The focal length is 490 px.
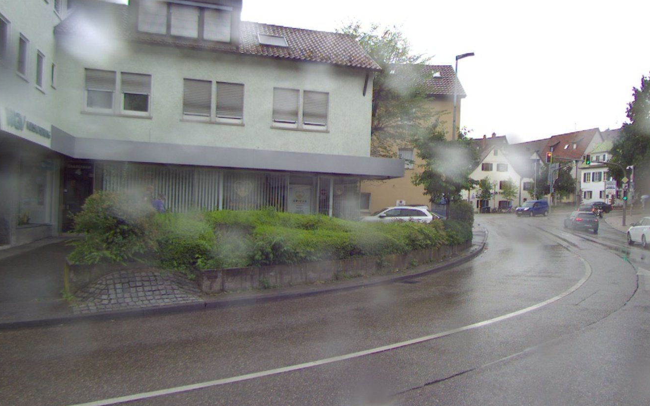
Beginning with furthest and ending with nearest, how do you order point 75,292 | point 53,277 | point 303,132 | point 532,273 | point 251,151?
point 303,132, point 251,151, point 532,273, point 53,277, point 75,292

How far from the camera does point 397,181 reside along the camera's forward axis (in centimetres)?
3224

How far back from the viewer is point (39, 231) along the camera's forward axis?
15846 millimetres

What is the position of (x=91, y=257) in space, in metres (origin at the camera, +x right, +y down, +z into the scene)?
(-3.91, 0.87, 8.22)

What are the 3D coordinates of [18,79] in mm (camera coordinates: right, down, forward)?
(-8546, -3326, 13865)

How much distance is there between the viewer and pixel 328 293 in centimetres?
1079

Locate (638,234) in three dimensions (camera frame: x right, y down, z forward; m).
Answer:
(15.21, 1.50, 23.08)

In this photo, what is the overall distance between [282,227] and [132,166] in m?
8.84

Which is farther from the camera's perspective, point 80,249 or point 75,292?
point 80,249

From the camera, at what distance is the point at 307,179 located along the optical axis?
1967 cm

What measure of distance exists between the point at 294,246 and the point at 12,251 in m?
7.14

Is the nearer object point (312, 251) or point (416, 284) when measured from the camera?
point (312, 251)

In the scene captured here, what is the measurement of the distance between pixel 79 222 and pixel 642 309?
9473 millimetres

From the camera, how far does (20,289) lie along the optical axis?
8.28m

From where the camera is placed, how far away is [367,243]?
12.0 metres

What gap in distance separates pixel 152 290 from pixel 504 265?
9697 millimetres

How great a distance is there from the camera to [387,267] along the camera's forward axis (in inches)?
492

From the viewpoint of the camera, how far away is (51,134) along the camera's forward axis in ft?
45.8

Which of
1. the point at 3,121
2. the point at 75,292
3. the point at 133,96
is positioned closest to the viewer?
the point at 75,292

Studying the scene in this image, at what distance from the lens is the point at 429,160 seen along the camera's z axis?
55.8 ft

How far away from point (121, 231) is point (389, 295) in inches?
267

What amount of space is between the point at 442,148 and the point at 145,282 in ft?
38.7

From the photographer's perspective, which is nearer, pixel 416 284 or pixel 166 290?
pixel 166 290
